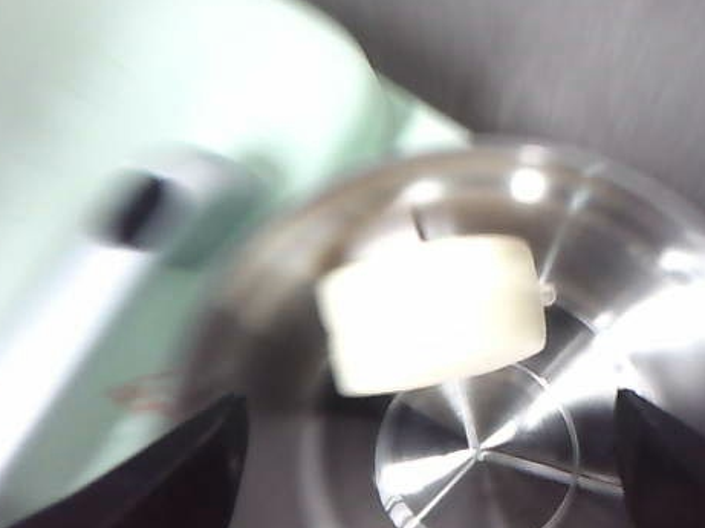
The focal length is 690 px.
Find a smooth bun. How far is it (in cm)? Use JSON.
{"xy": [433, 312], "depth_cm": 16.8}
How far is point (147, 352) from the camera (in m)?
0.21
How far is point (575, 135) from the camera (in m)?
0.31
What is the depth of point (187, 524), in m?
0.10
